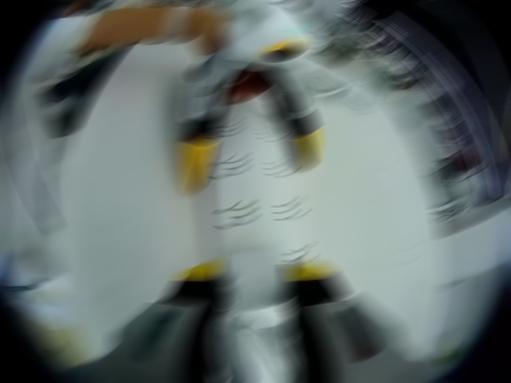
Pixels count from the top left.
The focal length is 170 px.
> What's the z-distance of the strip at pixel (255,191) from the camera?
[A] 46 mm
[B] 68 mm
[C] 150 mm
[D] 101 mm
[C] 150 mm
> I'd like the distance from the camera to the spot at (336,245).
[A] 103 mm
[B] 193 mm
[B] 193 mm
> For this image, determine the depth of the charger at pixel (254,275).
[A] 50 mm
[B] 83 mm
[B] 83 mm
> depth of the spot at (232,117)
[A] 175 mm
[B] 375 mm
[A] 175 mm
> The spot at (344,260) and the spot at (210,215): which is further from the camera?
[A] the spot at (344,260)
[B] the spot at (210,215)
[A] the spot at (344,260)
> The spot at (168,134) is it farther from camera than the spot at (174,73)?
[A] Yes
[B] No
[B] No
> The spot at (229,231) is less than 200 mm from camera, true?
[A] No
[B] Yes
[B] Yes
